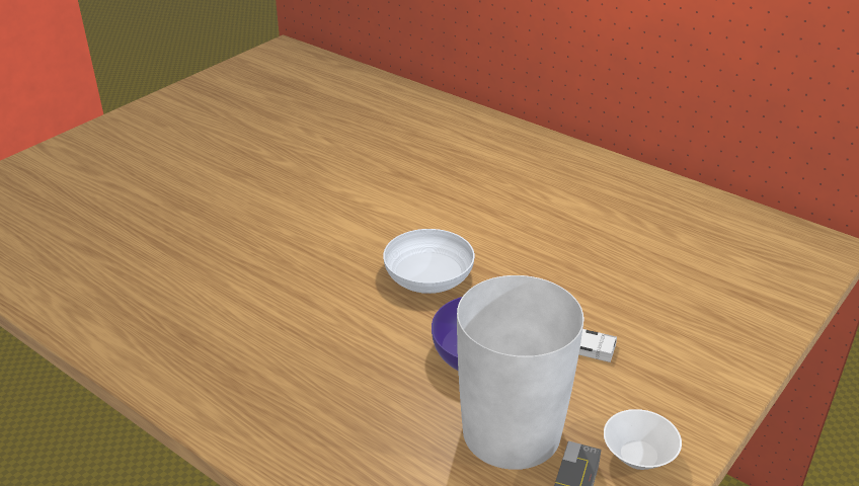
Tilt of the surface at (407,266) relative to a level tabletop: 0°
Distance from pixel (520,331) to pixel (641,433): 18.4 centimeters
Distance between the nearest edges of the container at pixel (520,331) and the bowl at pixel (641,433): 4.5 centimeters
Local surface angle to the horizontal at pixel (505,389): 88°
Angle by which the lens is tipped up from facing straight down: 54°
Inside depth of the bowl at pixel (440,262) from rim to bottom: 3.1 centimeters
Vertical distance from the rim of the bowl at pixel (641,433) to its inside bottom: 2.8 centimeters
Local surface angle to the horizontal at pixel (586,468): 0°
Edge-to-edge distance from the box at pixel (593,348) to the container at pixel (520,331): 10.1 centimeters
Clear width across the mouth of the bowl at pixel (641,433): 8.3 centimeters
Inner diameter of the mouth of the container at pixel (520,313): 13.2 centimeters
